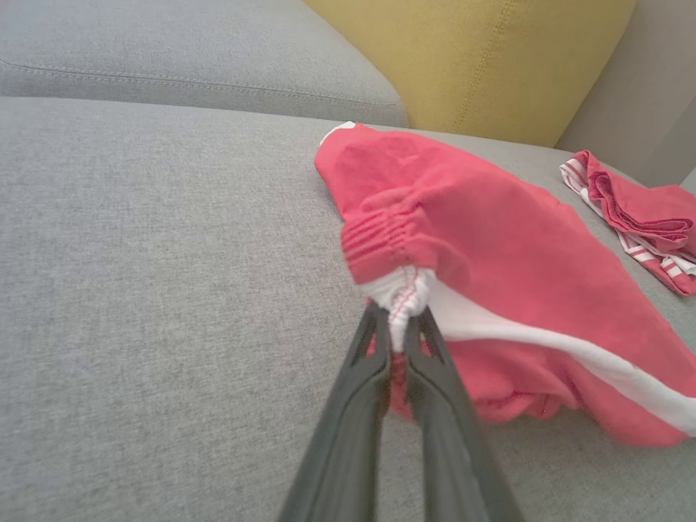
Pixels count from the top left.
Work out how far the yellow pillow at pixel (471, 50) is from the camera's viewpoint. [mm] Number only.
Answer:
556
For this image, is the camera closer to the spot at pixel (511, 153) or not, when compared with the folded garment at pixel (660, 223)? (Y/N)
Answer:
N.
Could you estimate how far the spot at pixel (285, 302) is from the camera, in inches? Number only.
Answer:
7.2
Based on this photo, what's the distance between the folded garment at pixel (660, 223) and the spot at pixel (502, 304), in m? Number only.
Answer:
0.284
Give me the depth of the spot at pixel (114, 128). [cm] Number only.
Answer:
27.3
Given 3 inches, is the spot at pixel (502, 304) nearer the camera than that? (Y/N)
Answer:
N.
